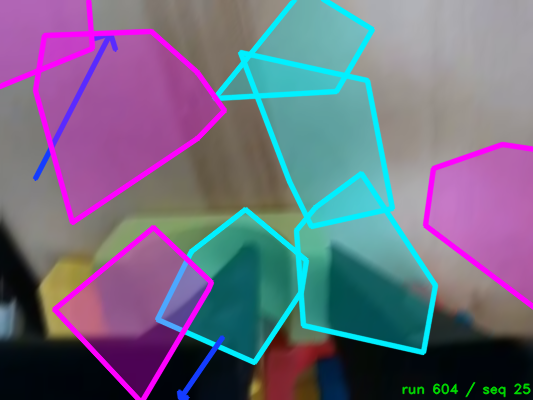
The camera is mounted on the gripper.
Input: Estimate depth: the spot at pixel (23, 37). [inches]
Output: 3.5
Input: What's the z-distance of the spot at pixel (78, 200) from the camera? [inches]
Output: 4.3
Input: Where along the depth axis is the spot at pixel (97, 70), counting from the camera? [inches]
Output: 3.7
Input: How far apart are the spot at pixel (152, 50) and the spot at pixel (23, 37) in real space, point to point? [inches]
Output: 1.3
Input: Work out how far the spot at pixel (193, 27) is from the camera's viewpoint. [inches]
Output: 3.5
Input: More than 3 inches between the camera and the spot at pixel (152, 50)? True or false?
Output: true
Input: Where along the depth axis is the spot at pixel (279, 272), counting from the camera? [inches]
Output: 3.8
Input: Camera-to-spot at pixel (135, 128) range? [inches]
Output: 3.9
